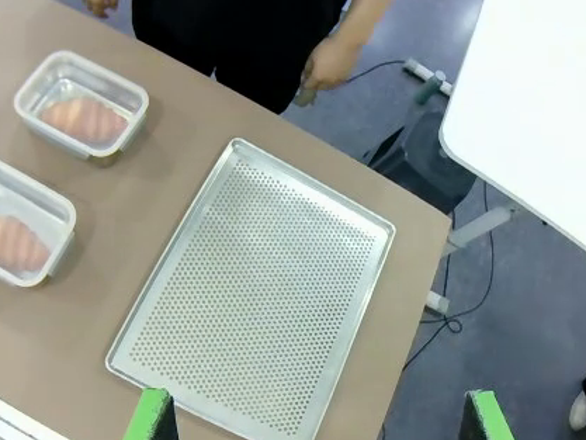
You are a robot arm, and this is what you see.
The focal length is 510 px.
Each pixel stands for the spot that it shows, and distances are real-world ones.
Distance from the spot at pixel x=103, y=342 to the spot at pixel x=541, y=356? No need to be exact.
184 cm.
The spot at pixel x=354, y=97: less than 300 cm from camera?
Yes.
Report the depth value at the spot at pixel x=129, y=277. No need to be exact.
69 cm.
